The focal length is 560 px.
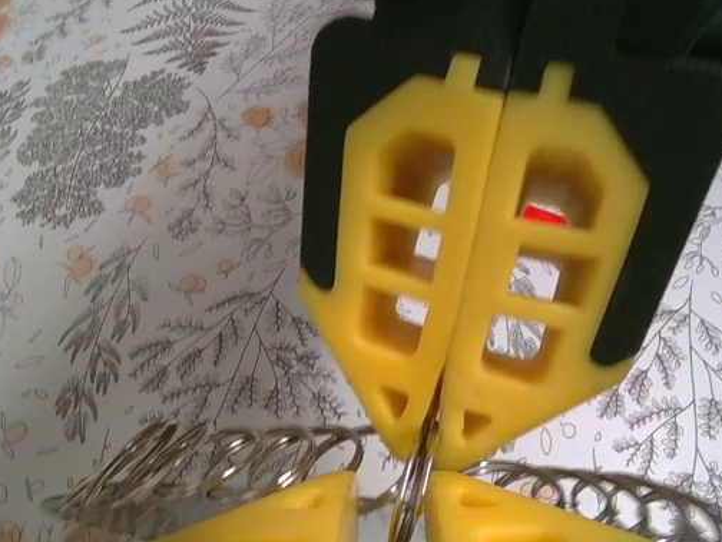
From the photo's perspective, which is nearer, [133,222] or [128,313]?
[128,313]

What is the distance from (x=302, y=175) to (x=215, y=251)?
6.9 centimetres

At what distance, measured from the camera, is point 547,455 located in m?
0.223

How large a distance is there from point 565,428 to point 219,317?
166 mm

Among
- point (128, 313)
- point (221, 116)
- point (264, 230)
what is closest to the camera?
point (128, 313)

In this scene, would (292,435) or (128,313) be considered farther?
(128,313)

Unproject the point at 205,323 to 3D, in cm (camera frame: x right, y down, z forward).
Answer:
(-7.5, 2.5, 27.2)

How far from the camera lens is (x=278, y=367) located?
255 millimetres

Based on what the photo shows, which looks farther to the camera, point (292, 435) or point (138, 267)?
point (138, 267)

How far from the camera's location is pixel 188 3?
446mm

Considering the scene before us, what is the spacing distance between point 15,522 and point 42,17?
0.387 meters

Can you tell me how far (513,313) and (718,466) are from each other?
0.647 ft

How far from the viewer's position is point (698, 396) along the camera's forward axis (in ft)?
0.765

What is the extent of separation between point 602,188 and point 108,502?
0.226 meters

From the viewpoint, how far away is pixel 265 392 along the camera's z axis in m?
0.249

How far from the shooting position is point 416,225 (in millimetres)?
80

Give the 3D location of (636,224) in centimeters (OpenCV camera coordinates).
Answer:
(3.5, -0.6, 7.0)

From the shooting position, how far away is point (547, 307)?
78 mm

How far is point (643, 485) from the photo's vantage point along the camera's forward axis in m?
0.210

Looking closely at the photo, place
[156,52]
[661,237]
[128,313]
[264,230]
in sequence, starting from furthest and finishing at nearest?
[156,52], [264,230], [128,313], [661,237]

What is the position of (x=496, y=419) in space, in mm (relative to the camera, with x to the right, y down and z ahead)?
(21, 24, 87)

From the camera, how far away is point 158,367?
25.9cm

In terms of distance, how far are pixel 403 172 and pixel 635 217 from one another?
0.034 metres
